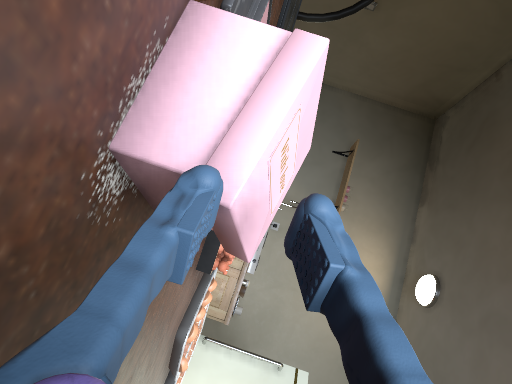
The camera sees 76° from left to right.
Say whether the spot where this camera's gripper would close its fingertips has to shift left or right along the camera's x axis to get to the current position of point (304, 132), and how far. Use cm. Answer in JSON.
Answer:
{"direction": "right", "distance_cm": 3.2}

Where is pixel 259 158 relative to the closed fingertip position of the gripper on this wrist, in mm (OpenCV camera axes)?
(2, -23, 8)

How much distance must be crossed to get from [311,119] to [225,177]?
4.01 inches

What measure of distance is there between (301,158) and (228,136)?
10.9 centimetres

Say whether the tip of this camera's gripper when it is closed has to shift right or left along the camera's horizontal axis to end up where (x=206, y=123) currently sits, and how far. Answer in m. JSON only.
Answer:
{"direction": "left", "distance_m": 0.023}

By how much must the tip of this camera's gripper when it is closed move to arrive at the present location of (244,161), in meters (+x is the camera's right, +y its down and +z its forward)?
(-0.005, -0.021, 0.007)

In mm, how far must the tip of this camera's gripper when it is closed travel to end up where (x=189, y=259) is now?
42

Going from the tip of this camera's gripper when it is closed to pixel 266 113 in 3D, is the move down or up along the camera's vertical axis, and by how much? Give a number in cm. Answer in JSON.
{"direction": "up", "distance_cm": 4.5}

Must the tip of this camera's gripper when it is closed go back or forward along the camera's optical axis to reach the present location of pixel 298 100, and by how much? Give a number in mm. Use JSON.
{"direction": "forward", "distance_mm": 28}

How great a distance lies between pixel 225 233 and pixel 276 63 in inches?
3.67

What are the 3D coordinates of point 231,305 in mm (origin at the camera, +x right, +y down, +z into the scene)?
(-197, 912, 2629)

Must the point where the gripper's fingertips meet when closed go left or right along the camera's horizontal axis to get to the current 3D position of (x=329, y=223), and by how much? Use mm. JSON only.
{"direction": "right", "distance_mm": 27}

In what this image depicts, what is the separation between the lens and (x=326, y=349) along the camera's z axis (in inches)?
124.84

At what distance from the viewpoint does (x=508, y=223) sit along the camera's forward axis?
2.25 meters

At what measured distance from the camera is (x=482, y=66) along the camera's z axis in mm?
3005

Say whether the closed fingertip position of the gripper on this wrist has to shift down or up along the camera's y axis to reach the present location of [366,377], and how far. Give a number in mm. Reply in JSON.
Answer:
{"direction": "down", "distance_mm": 38}

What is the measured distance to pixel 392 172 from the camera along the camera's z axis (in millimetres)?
3700

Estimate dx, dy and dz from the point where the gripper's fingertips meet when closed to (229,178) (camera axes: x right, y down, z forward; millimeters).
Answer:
(-11, -14, 4)

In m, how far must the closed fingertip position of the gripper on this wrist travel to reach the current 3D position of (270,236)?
3.33

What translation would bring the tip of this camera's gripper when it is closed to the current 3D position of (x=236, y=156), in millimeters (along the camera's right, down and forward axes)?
(-8, -24, 8)
